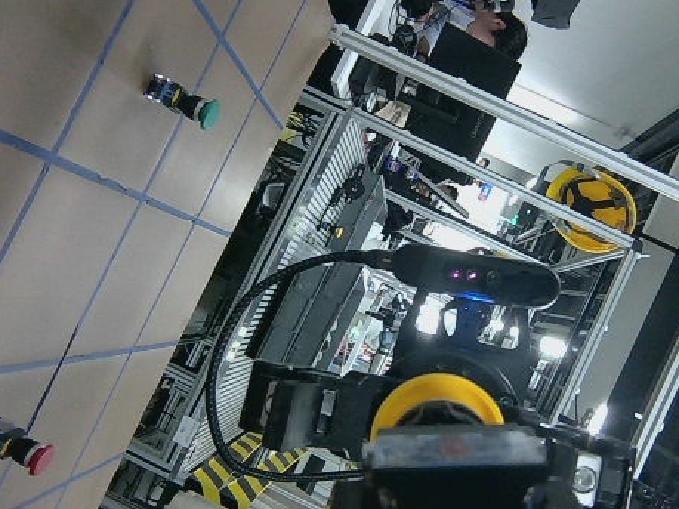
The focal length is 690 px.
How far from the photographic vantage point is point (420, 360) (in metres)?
0.28

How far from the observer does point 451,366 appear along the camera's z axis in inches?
10.94

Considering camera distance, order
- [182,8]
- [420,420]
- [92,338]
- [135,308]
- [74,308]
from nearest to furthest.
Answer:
1. [420,420]
2. [182,8]
3. [74,308]
4. [92,338]
5. [135,308]

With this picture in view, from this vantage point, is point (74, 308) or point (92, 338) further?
point (92, 338)

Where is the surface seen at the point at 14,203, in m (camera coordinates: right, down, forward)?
(-0.308, -0.048, 0.682)

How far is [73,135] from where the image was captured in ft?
2.36

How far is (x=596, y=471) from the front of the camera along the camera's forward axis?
0.22 meters

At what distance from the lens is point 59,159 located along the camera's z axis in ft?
2.36

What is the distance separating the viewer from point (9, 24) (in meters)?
0.57

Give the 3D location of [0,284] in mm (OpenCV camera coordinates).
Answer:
(-341, 31, 723)

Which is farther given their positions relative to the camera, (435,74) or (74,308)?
(435,74)

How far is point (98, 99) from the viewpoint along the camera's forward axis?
2.413 ft

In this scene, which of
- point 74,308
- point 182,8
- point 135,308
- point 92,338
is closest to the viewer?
point 182,8

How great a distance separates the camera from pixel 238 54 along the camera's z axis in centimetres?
103.2

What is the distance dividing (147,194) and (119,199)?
0.08 meters

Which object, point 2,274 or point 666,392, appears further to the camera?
point 666,392

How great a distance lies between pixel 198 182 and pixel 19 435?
0.46 metres

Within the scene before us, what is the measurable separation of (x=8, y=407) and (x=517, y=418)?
30.58 inches

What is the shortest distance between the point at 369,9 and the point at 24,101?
5.029 ft

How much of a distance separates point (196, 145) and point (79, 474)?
1.995ft

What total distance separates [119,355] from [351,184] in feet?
4.91

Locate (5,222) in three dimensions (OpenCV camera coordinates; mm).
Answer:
(-316, -30, 681)

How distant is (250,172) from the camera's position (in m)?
1.34
